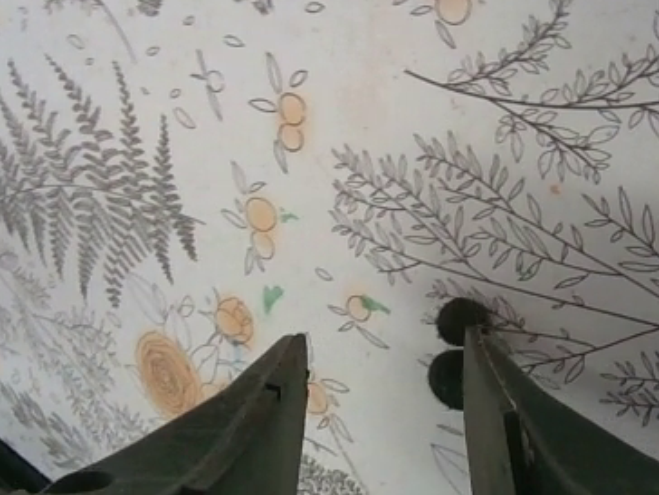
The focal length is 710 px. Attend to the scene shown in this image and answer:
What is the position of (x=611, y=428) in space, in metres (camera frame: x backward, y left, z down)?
(-0.160, -0.066, 0.042)

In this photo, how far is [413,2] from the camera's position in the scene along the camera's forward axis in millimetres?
164

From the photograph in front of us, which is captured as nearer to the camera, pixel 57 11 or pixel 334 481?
pixel 334 481

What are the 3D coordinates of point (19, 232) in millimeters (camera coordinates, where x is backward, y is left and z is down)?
(-333, 139, -6)

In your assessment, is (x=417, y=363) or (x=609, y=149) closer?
(x=609, y=149)

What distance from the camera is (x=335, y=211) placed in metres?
0.198

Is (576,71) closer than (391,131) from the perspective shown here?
Yes

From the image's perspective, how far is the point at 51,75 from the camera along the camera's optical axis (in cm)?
27.5

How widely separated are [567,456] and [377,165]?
0.113 m

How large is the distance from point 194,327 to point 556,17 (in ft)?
0.559

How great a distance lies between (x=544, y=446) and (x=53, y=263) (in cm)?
27.7

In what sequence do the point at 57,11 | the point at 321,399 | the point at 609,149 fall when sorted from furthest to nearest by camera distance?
1. the point at 57,11
2. the point at 321,399
3. the point at 609,149

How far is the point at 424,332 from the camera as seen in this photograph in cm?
19.0

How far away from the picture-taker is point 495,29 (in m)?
0.152

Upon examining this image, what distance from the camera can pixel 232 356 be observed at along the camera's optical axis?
0.251 metres

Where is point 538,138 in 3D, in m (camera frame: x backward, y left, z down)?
(-0.152, -0.046, -0.024)

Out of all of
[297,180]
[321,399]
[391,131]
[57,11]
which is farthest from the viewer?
[57,11]

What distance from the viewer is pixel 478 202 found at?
0.167 meters

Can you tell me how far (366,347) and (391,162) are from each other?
56mm

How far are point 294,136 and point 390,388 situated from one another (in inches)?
3.02

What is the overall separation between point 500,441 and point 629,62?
0.083 m

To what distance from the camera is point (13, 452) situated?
0.425 meters

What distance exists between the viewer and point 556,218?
15.5 centimetres
